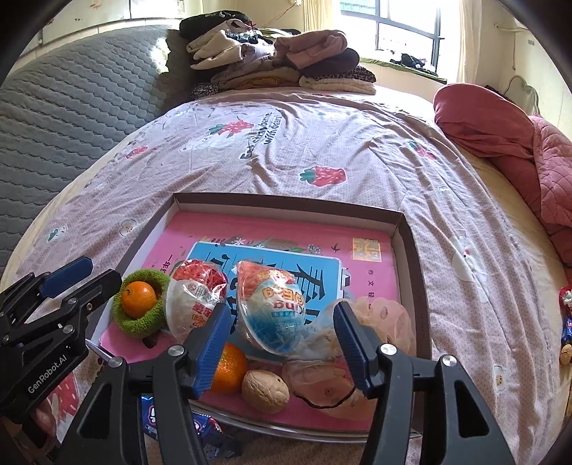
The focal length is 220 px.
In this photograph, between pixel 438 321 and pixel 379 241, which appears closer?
pixel 438 321

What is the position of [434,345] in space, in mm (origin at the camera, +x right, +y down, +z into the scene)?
(138, 87, 154)

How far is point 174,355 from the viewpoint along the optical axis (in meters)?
0.069

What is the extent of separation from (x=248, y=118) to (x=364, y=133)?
294 millimetres

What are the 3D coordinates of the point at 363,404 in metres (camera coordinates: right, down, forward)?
(0.049, 0.094, 0.104)

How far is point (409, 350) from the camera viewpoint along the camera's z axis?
135mm

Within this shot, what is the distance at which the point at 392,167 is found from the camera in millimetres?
338

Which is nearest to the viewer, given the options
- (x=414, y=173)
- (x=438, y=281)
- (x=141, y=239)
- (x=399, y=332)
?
(x=399, y=332)

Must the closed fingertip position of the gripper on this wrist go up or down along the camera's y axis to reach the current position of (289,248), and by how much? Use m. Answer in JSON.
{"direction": "up", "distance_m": 0.039}

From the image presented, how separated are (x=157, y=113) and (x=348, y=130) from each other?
88.0 cm

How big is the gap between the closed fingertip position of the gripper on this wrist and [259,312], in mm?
19

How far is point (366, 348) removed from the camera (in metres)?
0.075

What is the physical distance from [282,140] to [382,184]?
0.216 meters

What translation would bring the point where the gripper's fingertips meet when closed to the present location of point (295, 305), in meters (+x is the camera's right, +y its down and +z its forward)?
(0.006, 0.000, 0.014)

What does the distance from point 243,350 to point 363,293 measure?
11.8 centimetres

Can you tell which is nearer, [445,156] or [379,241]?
[379,241]

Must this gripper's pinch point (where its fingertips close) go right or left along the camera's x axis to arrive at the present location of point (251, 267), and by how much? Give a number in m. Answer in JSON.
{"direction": "left", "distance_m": 0.025}

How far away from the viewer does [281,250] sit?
0.763 ft

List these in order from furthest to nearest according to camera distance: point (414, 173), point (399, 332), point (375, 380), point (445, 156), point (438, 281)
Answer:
point (445, 156) → point (414, 173) → point (438, 281) → point (399, 332) → point (375, 380)

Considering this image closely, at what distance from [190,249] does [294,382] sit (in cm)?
18.5

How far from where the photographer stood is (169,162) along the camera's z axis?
0.379 m

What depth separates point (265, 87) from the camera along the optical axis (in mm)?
879

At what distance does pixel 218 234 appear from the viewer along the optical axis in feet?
0.834

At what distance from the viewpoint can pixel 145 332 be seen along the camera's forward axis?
0.159 m

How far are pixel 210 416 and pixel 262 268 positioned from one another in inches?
4.43

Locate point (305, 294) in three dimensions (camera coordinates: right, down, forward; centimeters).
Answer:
(1.9, 4.0, 19.6)

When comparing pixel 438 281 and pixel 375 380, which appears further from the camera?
pixel 438 281
